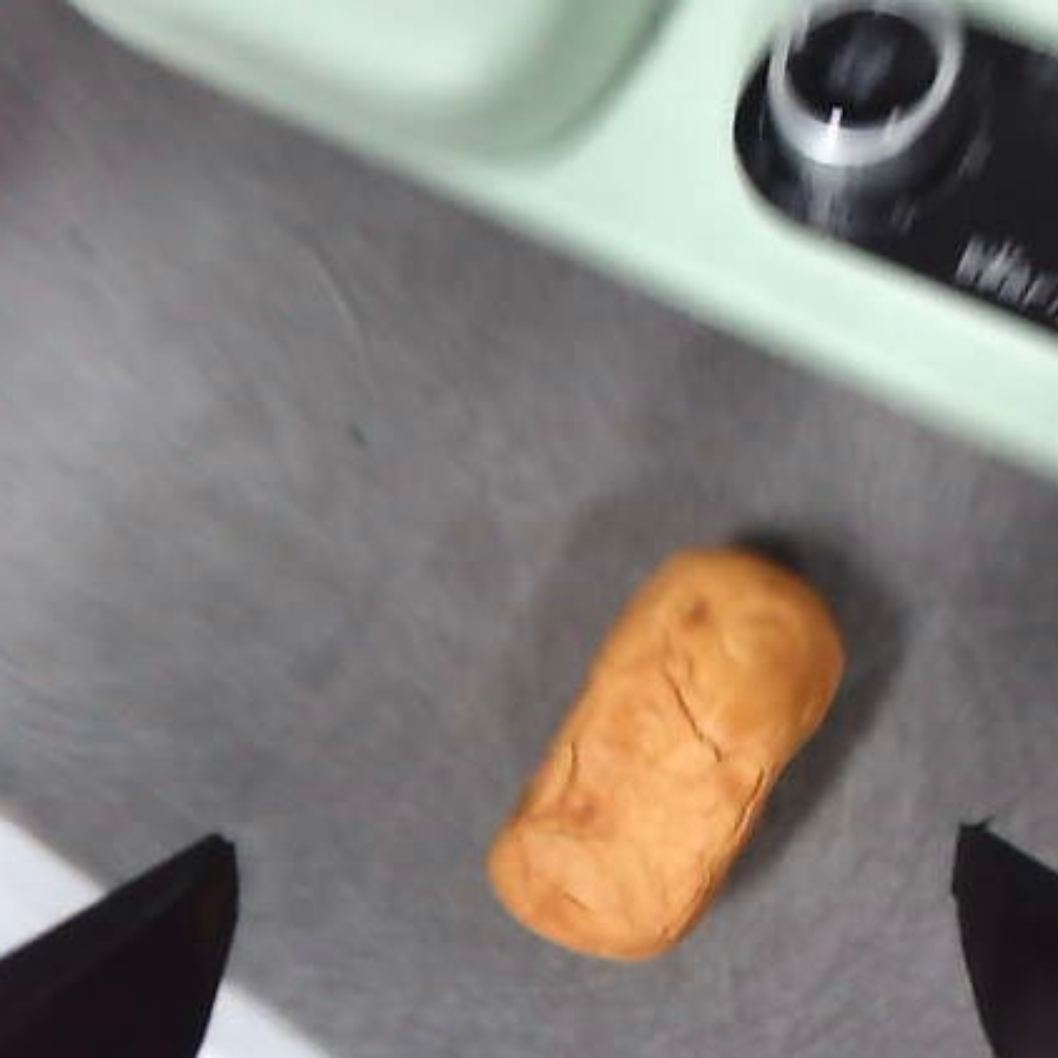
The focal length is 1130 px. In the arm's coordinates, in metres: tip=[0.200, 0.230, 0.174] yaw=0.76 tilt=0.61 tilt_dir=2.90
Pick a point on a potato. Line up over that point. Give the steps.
Potato: at (668, 755)
Where the gripper would land: (817, 808)
Offset right in the picture: about -0.022 m
Offset up in the picture: about 0.011 m
Picture right, in the arm's axes = (cos(yaw), sin(yaw)) = (cos(0.76), sin(0.76)) = (0.725, 0.689)
Picture up, in the arm's axes = (-sin(yaw), cos(yaw)) = (-0.689, 0.725)
Move = offset right * picture right + offset up * picture up = -0.022 * (0.725, 0.689) + 0.011 * (-0.689, 0.725) = (-0.024, -0.007) m
New position = tip + move = (0.200, 0.230) + (-0.024, -0.007) = (0.176, 0.223) m
Distance to move = sqrt((-0.024)^2 + (-0.007)^2) = 0.025 m
Lined up before moving (within 0.02 m)? 0.025 >= 0.02, so no
